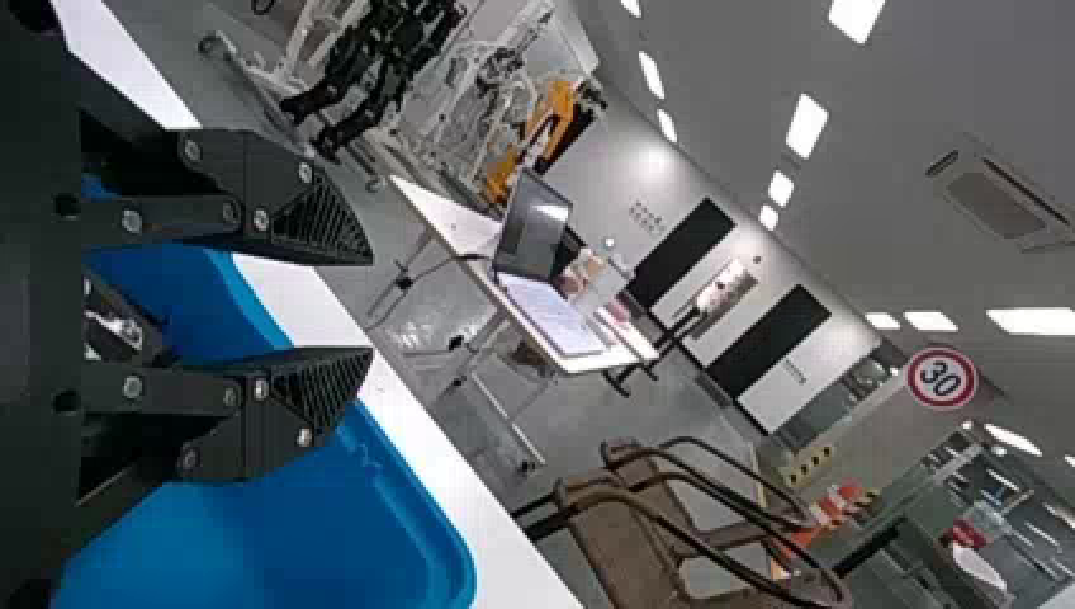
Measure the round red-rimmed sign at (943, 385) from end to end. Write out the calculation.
Real span ≈ 45.1 cm
Edge pixels: (943, 348), (943, 409)
Apparent span = 409 − 348 = 61 px
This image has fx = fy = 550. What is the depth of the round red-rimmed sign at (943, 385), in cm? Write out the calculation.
Depth = focal length × real span / apparent span = 550 × 45.1 / 61 = 406.6 cm
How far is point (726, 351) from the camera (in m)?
8.820
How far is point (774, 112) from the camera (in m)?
5.159
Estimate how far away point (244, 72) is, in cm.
307.5
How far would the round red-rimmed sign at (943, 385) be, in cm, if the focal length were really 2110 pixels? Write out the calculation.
Depth = focal length × real span / apparent span = 2110 × 45.1 / 61 = 1560.0 cm
